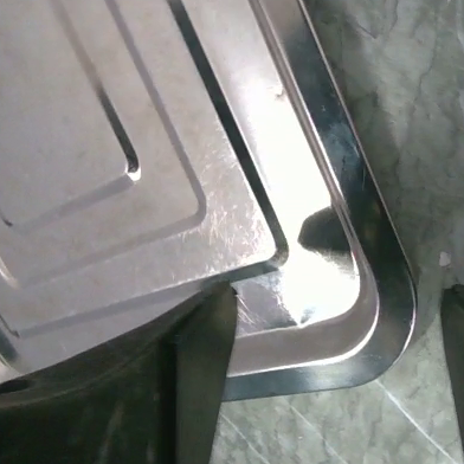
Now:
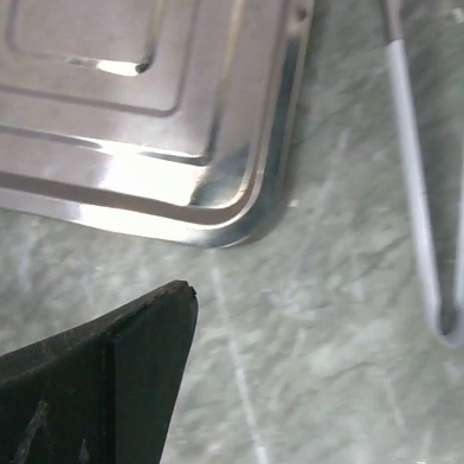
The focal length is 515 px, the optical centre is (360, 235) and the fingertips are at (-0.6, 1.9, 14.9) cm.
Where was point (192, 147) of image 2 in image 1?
[257, 244]
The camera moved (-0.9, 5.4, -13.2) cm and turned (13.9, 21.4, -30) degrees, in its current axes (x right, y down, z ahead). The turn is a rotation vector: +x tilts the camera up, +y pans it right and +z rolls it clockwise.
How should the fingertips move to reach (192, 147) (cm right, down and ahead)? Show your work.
In image 1: (257, 244)
Lens distortion: small
Without the rotation = (257, 244) rotated by (-13.9, -21.4, 30) degrees = (9, 259)
Parallax in x = 9 - 192 = -183 px
Pixels from centre = 9 - 360 = -351 px
Depth = (focal length * move right - pixels from centre * move ahead) / parallax = (515 * (-0.9) - (-351) * (-13.2)) / (-183) = (-463.5 - 4633.2) / (-183) = -5096.7 / (-183) = 27.9 cm
Right of the camera = (x - centre x) * depth / focal length = (192 - 360) * 27.9 / 515 = -9.1 cm
Down from the camera = (y - centre y) * depth / focal length = (147 - 235) * 27.9 / 515 = -4.8 cm
Offset = (right, down, depth) - fingertips = (-9.1, -4.8, 27.9) - (-0.6, 1.9, 14.9) = (-8.5, -6.7, 13.0) cm
If I closed now, would that point be between the fingertips? no
